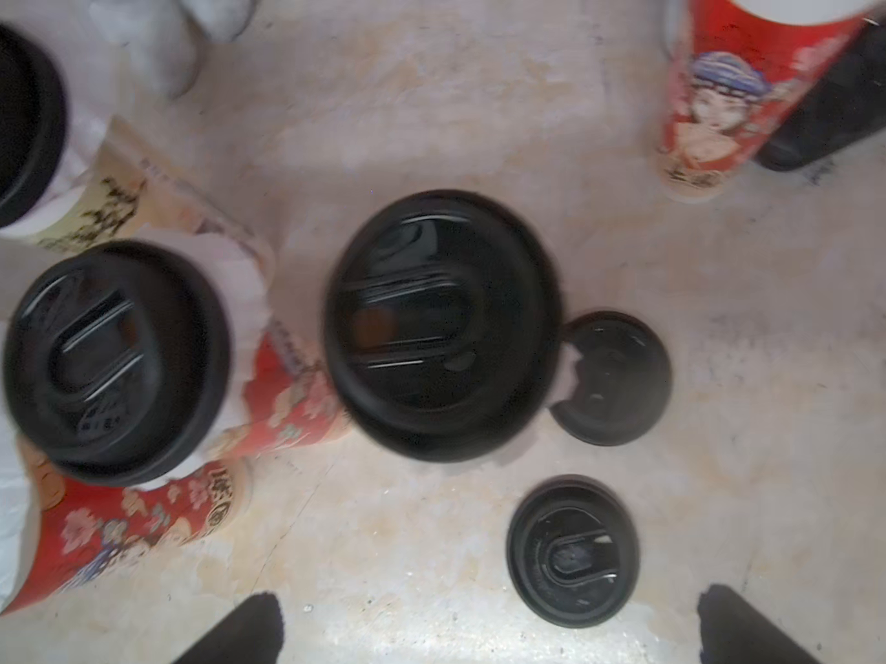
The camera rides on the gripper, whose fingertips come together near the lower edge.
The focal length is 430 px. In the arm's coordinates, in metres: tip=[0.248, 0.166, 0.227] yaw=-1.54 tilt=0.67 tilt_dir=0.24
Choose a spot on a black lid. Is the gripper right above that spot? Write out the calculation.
Black lid: pixel (117, 351)
Where the gripper would land: (537, 523)
Gap right in the picture: about -0.145 m
Gap up in the picture: about 0.071 m
Picture right, in the arm's axes = (cos(yaw), sin(yaw)) = (cos(-1.54), sin(-1.54)) = (0.031, -1.000)
Picture up, in the arm's axes = (-sin(yaw), cos(yaw)) = (1.000, 0.031)
Move = gap right * picture right + gap up * picture up = -0.145 * (0.031, -1.000) + 0.071 * (1.000, 0.031) = (0.067, 0.147) m
Goal = tip + move = (0.248, 0.166) + (0.067, 0.147) = (0.315, 0.313) m
Distance to move = sqrt(0.067^2 + 0.147^2) = 0.162 m
Lined up (within 0.02 m)? 0.162 >= 0.02, so no
